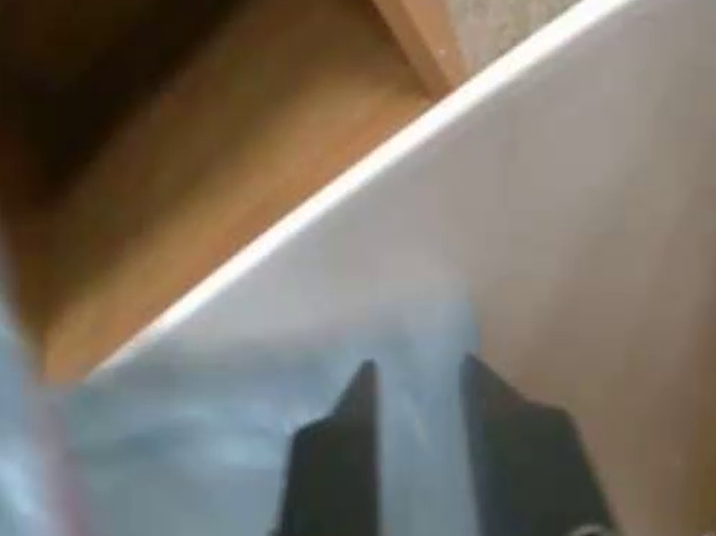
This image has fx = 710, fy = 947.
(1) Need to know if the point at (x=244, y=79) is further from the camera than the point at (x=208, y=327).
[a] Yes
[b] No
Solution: [a]
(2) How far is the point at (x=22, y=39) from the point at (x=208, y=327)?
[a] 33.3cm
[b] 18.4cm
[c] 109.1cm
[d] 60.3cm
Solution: [d]
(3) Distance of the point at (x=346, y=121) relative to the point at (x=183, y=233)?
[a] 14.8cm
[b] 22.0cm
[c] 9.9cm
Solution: [a]
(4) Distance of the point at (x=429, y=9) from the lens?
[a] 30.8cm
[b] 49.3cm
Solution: [b]
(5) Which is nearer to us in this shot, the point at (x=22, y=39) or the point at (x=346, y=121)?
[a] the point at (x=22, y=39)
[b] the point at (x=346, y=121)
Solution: [b]
